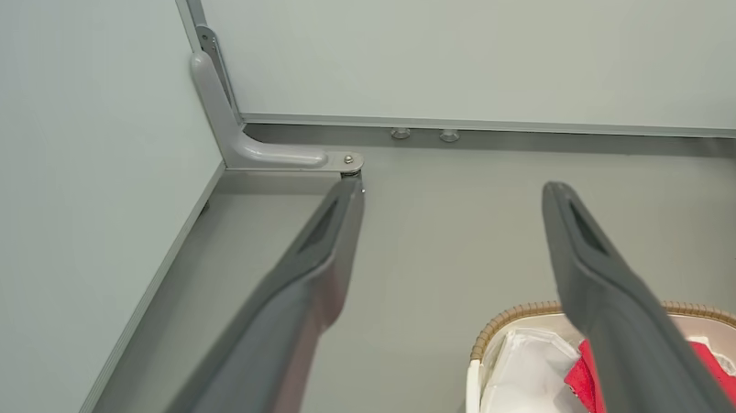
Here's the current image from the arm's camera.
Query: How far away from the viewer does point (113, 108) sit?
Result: 47.3 cm
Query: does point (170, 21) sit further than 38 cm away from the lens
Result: yep
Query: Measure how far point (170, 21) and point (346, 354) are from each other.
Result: 45.2 cm
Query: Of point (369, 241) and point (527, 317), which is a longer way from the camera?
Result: point (369, 241)
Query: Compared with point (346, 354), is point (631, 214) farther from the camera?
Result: yep
